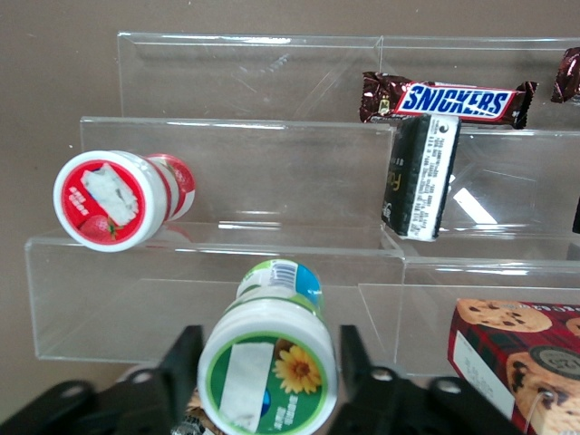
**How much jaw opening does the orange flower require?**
14 mm

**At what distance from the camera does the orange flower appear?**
129 mm

